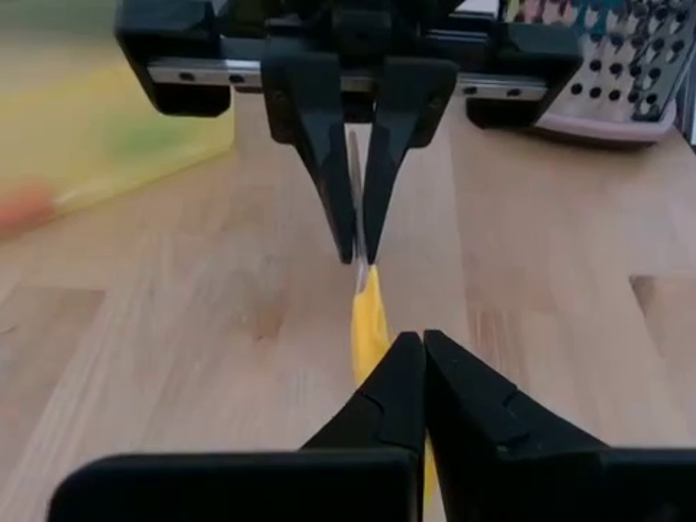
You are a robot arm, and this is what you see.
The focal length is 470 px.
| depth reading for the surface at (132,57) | 190 mm |
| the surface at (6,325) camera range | 240 mm |
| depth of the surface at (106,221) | 293 mm |
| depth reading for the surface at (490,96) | 206 mm |
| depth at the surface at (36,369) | 223 mm |
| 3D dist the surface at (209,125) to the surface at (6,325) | 169 mm |
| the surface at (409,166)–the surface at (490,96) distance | 129 mm |
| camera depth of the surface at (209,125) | 325 mm |
